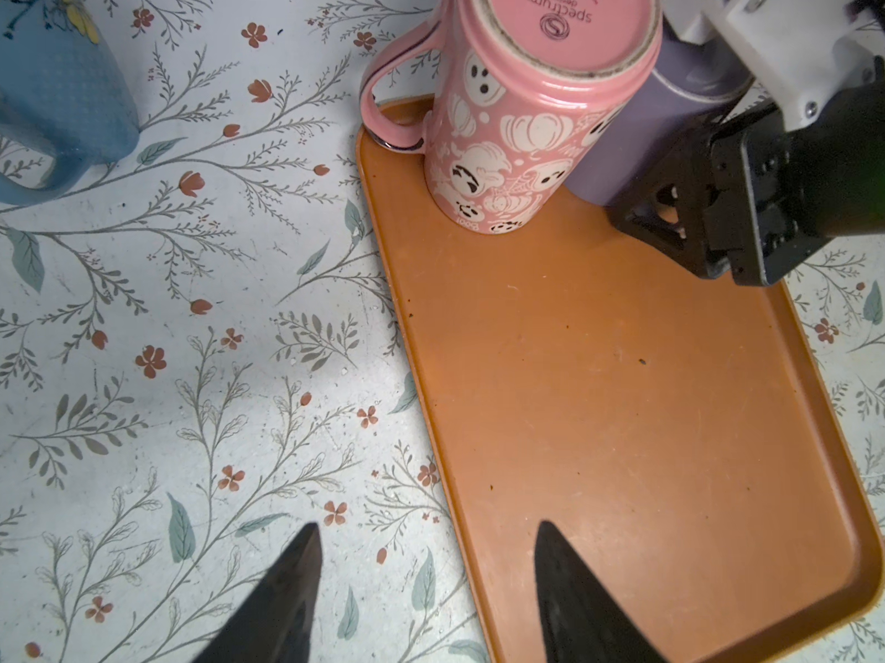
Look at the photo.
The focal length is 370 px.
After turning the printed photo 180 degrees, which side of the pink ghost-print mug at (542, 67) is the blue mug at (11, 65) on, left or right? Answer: Right.
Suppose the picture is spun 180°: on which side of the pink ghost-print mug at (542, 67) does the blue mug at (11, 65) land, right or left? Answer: Right.
